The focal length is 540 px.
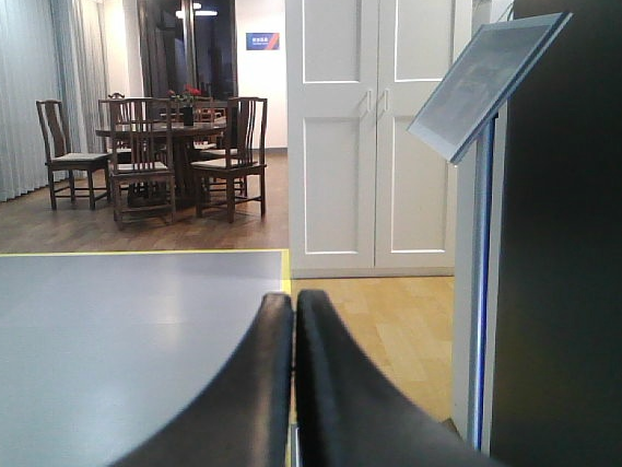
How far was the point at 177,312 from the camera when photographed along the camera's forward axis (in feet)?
8.427

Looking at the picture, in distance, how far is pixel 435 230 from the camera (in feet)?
9.510

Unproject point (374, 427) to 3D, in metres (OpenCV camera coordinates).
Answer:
(0.008, 0.024, 0.070)

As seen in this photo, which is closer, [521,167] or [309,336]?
[309,336]

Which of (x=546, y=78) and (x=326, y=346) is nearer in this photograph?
(x=326, y=346)

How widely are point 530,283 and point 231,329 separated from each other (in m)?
1.569

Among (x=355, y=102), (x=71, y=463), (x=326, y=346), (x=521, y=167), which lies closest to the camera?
(x=326, y=346)

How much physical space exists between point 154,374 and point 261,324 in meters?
2.110

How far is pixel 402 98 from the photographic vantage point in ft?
8.879

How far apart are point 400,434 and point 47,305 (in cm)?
300.4

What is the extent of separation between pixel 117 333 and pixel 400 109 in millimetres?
1733

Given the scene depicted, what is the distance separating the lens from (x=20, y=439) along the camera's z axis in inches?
67.68

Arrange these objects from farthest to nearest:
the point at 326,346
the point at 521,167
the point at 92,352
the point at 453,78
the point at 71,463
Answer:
1. the point at 92,352
2. the point at 71,463
3. the point at 521,167
4. the point at 453,78
5. the point at 326,346

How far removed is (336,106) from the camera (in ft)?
8.897

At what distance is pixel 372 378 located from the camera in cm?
8.4

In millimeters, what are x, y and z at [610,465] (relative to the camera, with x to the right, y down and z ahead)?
(428, 331, 806)

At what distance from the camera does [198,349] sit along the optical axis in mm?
2220

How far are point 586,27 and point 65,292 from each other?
2807 millimetres

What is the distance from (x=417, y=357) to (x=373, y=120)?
4.002 feet

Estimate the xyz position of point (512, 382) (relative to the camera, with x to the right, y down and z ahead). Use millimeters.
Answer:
(413, 305, 1148)

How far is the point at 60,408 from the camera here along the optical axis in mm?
1872

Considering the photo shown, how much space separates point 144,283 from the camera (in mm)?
2984

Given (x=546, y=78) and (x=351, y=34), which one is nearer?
(x=546, y=78)
